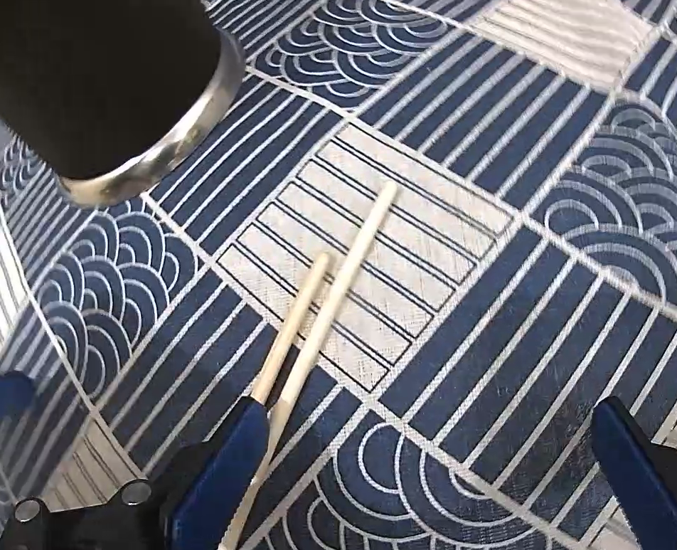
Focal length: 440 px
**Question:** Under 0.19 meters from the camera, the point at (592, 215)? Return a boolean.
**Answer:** true

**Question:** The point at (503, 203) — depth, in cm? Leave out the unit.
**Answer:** 13.5

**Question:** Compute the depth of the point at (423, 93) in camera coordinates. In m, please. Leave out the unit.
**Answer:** 0.161

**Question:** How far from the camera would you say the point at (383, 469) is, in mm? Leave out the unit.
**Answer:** 114

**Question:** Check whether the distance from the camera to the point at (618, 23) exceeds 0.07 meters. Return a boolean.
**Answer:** true

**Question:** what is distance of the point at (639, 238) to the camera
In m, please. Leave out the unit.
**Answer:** 0.119

